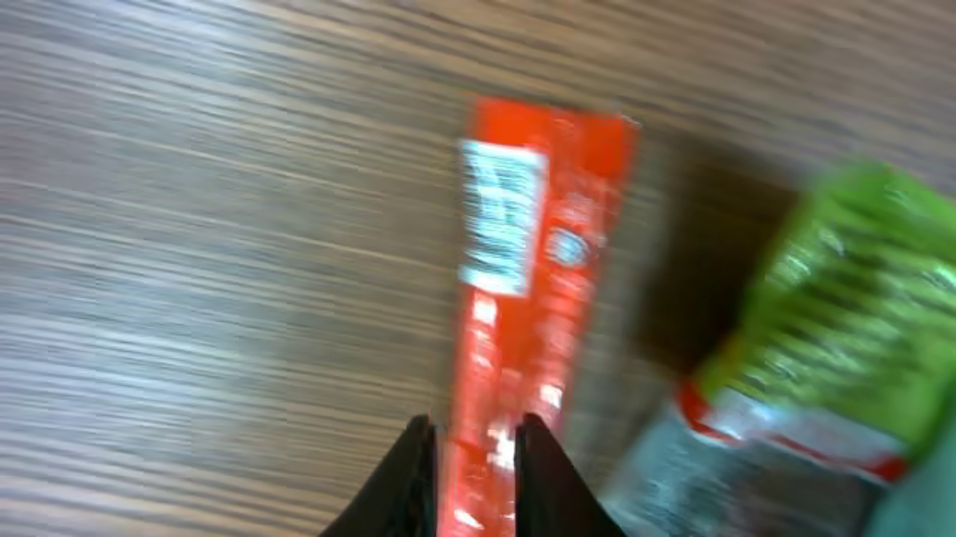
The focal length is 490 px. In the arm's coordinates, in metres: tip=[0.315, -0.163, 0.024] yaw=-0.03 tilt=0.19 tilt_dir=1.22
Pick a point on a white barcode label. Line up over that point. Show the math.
White barcode label: at (501, 217)
Where the gripper would land: (469, 385)
Error right in the picture ≈ 0.007 m
Error up in the picture ≈ 0.041 m
Picture right, in the arm's axes = (cos(yaw), sin(yaw)) = (cos(-0.03), sin(-0.03)) = (1.000, -0.030)
Picture up, in the arm's axes = (-sin(yaw), cos(yaw)) = (0.030, 1.000)
Move = error right · picture right + error up · picture up = 0.007 · (1.000, -0.030) + 0.041 · (0.030, 1.000) = (0.008, 0.041) m
Target = tip + move = (0.315, -0.163) + (0.008, 0.041) = (0.323, -0.122) m
Length of the move = √(0.008² + 0.041²) = 0.042 m
Lined up before the move (within 0.02 m)? 0.042 ≥ 0.02, so no
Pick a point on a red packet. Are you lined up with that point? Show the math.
Red packet: at (532, 284)
Where the gripper would land: (469, 385)
Error right in the picture ≈ 0.014 m
Error up in the picture ≈ 0.025 m
Picture right, in the arm's axes = (cos(yaw), sin(yaw)) = (cos(-0.03), sin(-0.03)) = (1.000, -0.030)
Picture up, in the arm's axes = (-sin(yaw), cos(yaw)) = (0.030, 1.000)
Move = error right · picture right + error up · picture up = 0.014 · (1.000, -0.030) + 0.025 · (0.030, 1.000) = (0.015, 0.025) m
Target = tip + move = (0.315, -0.163) + (0.015, 0.025) = (0.330, -0.138) m
Length of the move = √(0.015² + 0.025²) = 0.029 m
Lined up (within 0.02 m)? 0.029 ≥ 0.02, so no
